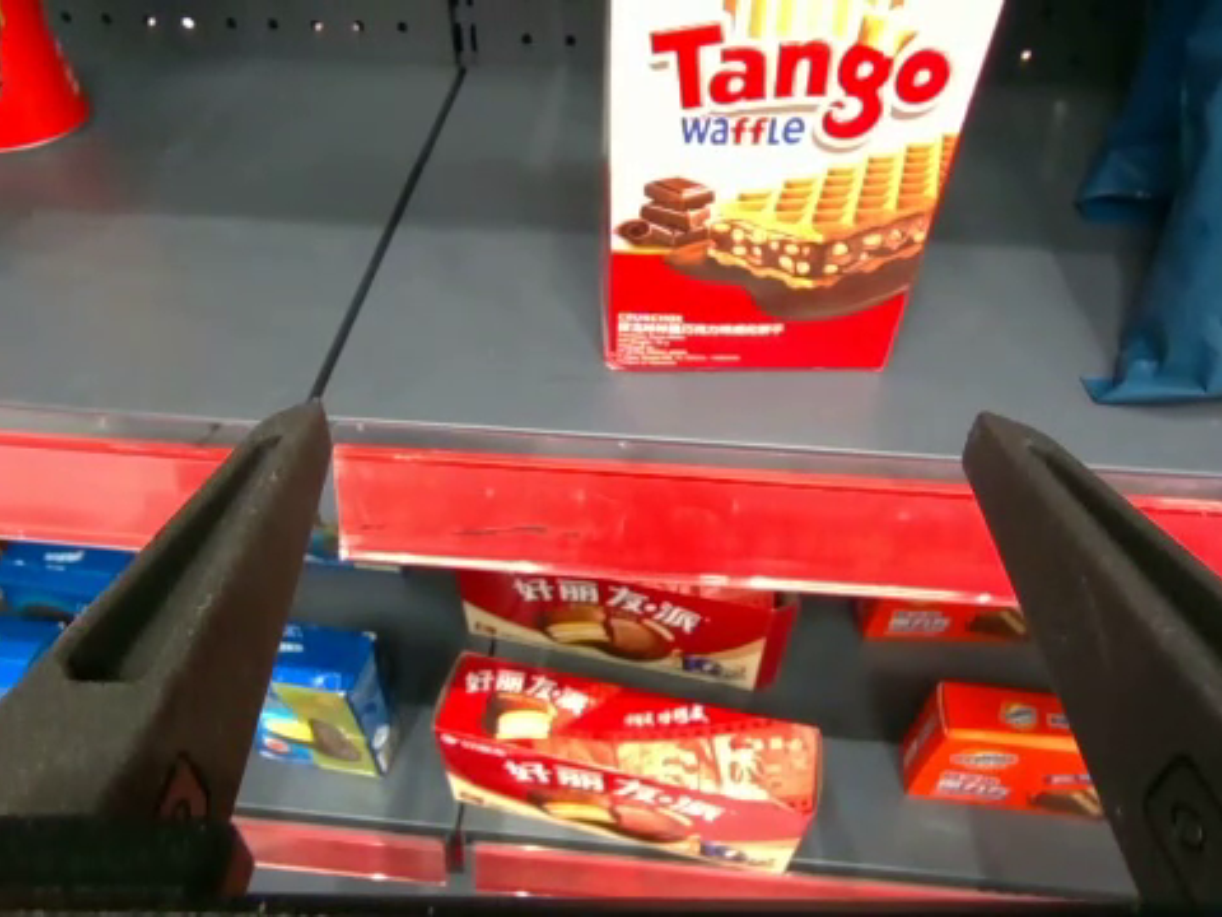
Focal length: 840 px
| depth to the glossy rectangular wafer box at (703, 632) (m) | 0.62 |
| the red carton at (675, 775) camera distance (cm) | 51 |
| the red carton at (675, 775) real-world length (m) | 0.24 |
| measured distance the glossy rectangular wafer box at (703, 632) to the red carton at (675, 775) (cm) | 13 |
